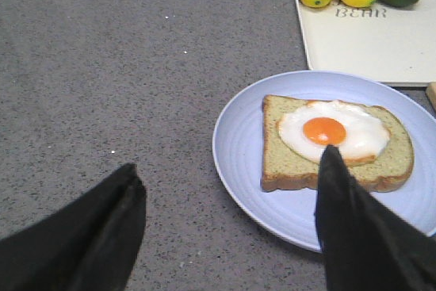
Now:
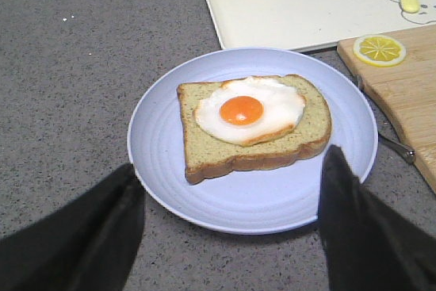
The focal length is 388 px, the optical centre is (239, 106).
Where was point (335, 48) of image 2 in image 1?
[424, 89]
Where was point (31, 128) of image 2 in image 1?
[125, 109]
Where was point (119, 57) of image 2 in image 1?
[210, 59]
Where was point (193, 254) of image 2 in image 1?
[257, 258]
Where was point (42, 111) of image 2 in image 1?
[137, 95]
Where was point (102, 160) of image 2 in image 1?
[184, 150]
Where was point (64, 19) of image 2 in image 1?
[166, 17]
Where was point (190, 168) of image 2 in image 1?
[267, 175]
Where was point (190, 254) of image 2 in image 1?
[254, 258]
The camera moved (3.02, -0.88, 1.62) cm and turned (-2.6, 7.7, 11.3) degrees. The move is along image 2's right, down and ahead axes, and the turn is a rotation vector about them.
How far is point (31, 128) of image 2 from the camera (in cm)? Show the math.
Same point in image 1: (125, 109)
Lens distortion: small
With the camera's turn undone = (125, 109) rotated by (2.6, -7.7, -11.3) degrees = (67, 120)
Disparity in x = 67 − 31 = 36 px
Pixels from centre = 67 − 239 = -172 px
Depth = (focal length × move right − pixels from centre × move ahead) ÷ disparity = (388 × 3.02 − (-172) × 1.62) ÷ 36 = (1171.76 − (-278.64)) ÷ 36 = 1450.4 ÷ 36 = 40.3 cm
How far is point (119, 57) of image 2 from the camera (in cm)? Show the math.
Same point in image 1: (210, 59)
Lens distortion: small
With the camera's turn undone = (210, 59) rotated by (2.6, -7.7, -11.3) degrees = (146, 52)
Disparity in x = 146 − 119 = 27 px
Pixels from centre = 146 − 239 = -93 px
Depth = (focal length × move right − pixels from centre × move ahead) ÷ disparity = (388 × 3.02 − (-93) × 1.62) ÷ 27 = (1171.76 − (-150.66)) ÷ 27 = 1322.42 ÷ 27 = 49.0 cm
